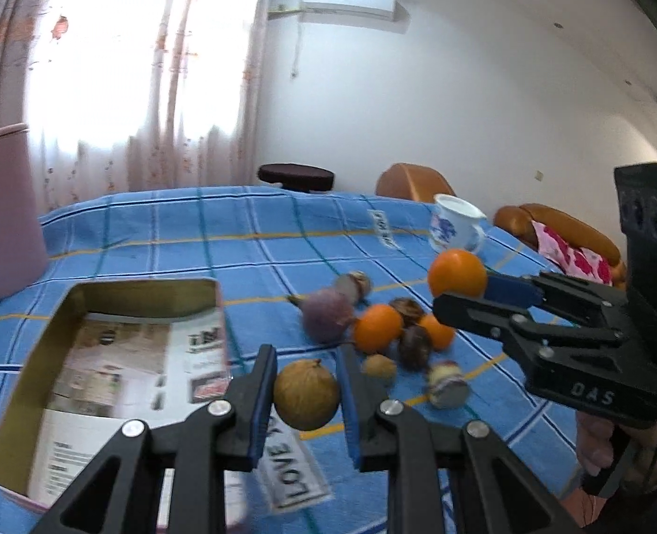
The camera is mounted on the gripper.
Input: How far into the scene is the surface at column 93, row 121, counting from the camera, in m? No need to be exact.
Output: approx. 0.76 metres
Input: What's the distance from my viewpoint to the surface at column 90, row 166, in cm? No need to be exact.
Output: approx. 83 centimetres
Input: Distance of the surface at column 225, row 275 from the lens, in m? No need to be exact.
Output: approx. 0.33 metres
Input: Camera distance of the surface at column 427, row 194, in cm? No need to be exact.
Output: approx. 141 centimetres
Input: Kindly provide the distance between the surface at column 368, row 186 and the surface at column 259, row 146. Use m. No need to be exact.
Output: approx. 1.08 metres
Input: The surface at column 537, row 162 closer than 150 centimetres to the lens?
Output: no
